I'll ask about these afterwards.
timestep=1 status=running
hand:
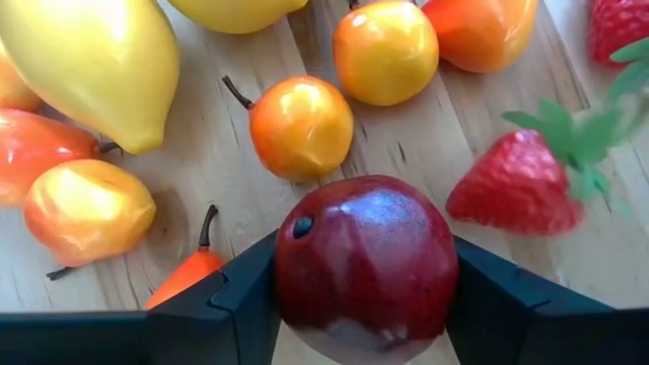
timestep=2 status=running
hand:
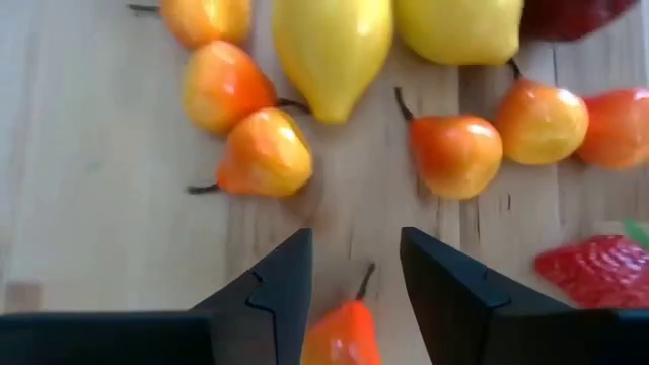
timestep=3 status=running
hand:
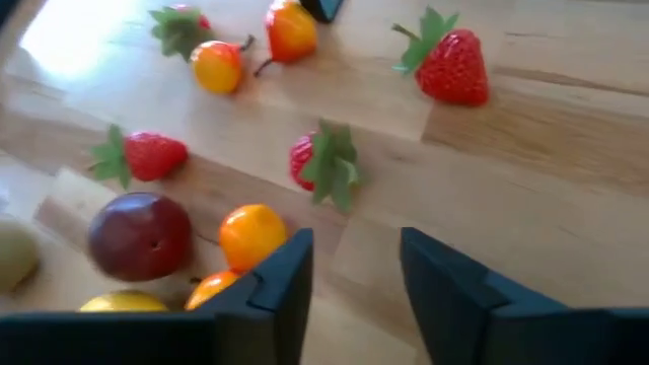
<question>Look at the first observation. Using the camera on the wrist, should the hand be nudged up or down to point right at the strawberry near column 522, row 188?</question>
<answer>up</answer>
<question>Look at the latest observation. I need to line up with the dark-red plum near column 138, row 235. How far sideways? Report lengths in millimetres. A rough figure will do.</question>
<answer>left: 102 millimetres</answer>
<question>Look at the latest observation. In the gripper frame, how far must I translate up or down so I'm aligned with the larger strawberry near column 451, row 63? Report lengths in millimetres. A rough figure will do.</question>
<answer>up: 54 millimetres</answer>
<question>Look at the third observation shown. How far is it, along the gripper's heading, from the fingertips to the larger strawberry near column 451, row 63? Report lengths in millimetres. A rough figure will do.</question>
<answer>56 millimetres</answer>
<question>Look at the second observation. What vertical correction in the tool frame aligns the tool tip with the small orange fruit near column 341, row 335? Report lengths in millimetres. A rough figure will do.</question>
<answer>down: 35 millimetres</answer>
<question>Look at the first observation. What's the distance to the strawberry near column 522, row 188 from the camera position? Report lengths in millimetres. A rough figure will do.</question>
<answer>88 millimetres</answer>
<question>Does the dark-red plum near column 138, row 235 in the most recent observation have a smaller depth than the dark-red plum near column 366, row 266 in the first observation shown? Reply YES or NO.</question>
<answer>NO</answer>
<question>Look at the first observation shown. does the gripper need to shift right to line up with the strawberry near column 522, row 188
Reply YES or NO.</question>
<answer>YES</answer>
